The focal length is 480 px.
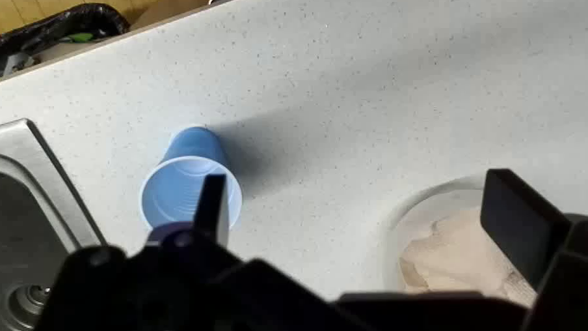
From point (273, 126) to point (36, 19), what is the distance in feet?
3.466

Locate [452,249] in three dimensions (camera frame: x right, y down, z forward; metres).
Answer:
(0.182, 0.096, 0.569)

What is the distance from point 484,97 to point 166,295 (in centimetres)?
50.3

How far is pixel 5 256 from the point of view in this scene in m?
0.610

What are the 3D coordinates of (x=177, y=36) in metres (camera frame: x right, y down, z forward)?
(-0.118, -0.129, 0.468)

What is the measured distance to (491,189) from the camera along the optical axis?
6.35 inches

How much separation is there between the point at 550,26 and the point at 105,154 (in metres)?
0.497

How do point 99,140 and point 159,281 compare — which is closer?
point 159,281

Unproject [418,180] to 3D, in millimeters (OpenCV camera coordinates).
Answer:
(147, 17, 578)

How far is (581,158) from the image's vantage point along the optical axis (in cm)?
59.4

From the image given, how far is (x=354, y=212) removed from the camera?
1.923 ft

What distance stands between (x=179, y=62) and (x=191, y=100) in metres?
0.042

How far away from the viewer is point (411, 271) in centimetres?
56.5

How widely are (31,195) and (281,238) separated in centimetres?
29.5

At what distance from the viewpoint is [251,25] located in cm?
47.4

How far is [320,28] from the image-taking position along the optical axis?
48.4 centimetres

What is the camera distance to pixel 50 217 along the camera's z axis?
0.542 m

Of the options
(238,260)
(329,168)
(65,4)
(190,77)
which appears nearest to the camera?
(238,260)

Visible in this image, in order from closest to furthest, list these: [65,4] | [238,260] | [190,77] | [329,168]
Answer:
1. [238,260]
2. [190,77]
3. [329,168]
4. [65,4]

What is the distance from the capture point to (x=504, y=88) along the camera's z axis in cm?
54.1

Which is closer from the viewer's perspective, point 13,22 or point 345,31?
point 345,31

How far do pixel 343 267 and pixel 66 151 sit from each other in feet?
1.179

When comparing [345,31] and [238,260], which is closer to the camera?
[238,260]
